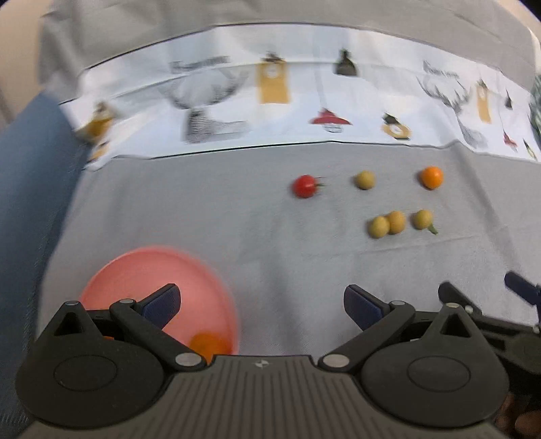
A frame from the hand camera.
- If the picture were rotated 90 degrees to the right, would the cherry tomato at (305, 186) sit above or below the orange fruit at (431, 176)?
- Above.
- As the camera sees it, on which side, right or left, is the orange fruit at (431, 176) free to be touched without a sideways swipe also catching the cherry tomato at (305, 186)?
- Right.
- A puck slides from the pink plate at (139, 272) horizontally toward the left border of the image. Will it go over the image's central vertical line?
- No.
